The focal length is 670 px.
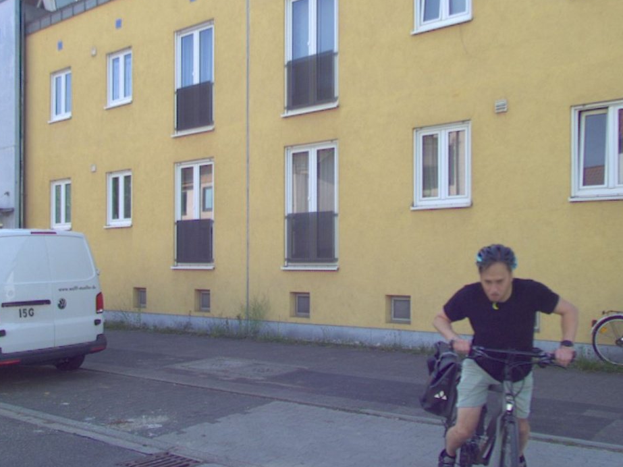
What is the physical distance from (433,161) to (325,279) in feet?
8.78

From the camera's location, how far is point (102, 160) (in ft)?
51.7

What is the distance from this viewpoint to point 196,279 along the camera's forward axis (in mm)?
13841

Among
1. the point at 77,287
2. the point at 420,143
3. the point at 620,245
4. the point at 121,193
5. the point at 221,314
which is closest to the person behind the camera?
the point at 77,287

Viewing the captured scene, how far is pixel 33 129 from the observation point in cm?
1753

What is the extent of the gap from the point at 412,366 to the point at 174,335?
5.88 metres

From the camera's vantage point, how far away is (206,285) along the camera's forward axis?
13657mm

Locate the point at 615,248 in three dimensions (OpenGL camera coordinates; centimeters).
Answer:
(397, -20, -937)

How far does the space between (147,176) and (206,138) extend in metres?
1.94

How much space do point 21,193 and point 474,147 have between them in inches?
493

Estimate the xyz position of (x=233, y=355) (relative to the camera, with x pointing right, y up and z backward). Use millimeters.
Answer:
(-1195, -1811, -10141)

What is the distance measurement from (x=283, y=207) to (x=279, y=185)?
16.3 inches

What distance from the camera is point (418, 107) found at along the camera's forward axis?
36.3 ft

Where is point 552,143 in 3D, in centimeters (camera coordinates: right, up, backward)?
(335, 123, -991)

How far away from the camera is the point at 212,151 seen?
44.8ft

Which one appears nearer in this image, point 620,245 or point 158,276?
point 620,245

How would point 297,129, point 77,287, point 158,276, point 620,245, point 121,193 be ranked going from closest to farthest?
point 77,287, point 620,245, point 297,129, point 158,276, point 121,193

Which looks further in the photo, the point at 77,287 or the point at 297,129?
the point at 297,129

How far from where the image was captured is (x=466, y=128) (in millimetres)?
10681

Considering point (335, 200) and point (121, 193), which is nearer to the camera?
point (335, 200)

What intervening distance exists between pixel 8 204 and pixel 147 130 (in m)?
5.29

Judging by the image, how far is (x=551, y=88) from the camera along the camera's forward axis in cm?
992

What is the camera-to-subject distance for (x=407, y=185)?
11.1 meters
